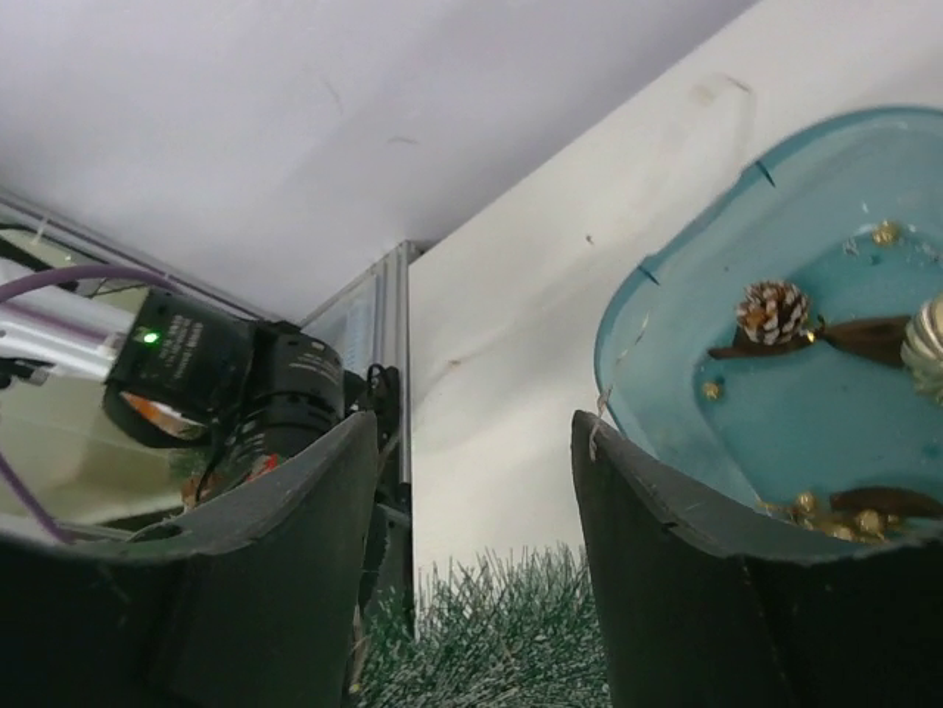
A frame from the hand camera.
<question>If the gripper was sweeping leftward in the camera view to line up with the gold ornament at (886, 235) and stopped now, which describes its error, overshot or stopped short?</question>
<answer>overshot</answer>
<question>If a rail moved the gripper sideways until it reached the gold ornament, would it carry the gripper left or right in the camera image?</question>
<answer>right</answer>
